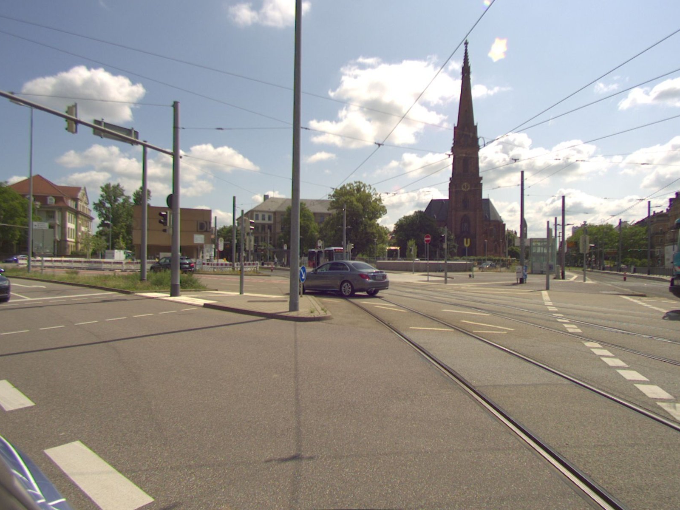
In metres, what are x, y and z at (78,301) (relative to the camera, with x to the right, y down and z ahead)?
(-9.35, 1.62, 15.65)

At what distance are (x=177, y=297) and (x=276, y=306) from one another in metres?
5.73

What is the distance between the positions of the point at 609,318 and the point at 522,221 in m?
19.7

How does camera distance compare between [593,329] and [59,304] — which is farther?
[59,304]

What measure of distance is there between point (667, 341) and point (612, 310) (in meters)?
5.51

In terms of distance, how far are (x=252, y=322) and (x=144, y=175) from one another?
15.0 m

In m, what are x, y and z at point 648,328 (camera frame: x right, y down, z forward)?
(6.77, 1.56, 9.00)

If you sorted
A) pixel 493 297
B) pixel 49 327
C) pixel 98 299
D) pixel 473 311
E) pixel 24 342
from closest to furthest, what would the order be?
pixel 24 342 → pixel 49 327 → pixel 473 311 → pixel 98 299 → pixel 493 297

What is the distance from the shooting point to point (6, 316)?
460 inches

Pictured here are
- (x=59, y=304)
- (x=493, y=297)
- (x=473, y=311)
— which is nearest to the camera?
(x=473, y=311)

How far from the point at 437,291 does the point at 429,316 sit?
34.5ft

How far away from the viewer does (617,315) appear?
11474 mm

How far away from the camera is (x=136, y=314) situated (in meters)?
12.1

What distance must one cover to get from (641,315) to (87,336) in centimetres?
1373

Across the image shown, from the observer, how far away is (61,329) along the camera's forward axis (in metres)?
9.72

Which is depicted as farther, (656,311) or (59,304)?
(59,304)

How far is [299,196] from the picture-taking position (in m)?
11.1

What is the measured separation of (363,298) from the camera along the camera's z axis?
16047 mm

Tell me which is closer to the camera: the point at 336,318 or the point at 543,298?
the point at 336,318

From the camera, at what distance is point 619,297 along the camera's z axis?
18.0 meters

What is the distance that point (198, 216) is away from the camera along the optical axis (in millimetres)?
55751

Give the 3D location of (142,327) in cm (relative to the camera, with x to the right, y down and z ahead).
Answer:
(-446, 160, 983)

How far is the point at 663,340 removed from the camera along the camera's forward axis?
761 centimetres
